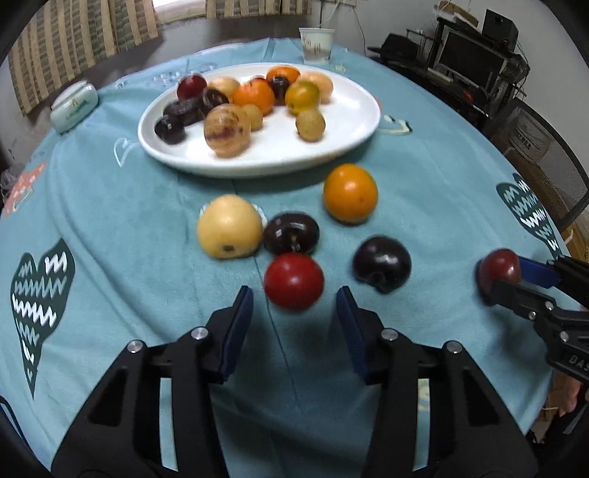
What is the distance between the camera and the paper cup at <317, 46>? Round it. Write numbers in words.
Thirty-two centimetres
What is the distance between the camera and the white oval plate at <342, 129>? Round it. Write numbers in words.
Twenty-one centimetres
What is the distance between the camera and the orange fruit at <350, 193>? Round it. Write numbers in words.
Thirteen centimetres
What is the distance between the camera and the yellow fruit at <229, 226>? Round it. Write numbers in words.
Twelve centimetres
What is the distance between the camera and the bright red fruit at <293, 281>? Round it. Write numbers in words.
Ten centimetres
